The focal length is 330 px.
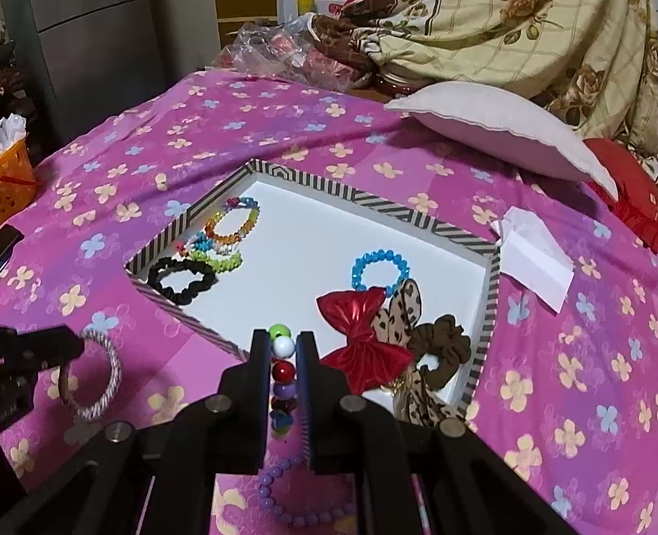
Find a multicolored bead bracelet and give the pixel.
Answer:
(282, 371)

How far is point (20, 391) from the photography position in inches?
3.75

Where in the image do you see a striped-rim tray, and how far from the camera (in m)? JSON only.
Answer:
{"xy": [483, 318], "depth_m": 0.288}

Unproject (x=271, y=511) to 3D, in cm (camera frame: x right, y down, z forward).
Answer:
(-3.4, 17.9, 18.4)

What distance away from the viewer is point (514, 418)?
0.234 metres

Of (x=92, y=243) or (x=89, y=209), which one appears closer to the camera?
(x=92, y=243)

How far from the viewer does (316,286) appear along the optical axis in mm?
322

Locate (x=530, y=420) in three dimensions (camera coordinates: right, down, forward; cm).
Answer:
(18.9, 13.7, 23.0)

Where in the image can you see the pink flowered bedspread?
(583,371)

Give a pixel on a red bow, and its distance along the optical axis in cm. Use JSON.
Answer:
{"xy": [364, 337], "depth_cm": 26.1}

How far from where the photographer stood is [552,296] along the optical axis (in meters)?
0.312

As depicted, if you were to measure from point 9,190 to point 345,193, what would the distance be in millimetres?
568

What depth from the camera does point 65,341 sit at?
15.5 cm

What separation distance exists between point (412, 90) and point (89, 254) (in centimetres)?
83.8

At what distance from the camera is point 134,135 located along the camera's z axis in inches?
21.62

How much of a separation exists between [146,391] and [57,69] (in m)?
1.264

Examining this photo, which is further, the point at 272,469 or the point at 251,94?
the point at 251,94

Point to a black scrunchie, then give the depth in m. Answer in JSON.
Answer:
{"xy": [181, 281], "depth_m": 0.312}

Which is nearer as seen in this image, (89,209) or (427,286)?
(427,286)

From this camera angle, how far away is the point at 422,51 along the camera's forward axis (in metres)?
0.700

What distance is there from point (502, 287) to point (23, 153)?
76.3cm

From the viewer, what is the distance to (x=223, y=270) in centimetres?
32.4

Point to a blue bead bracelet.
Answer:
(380, 272)
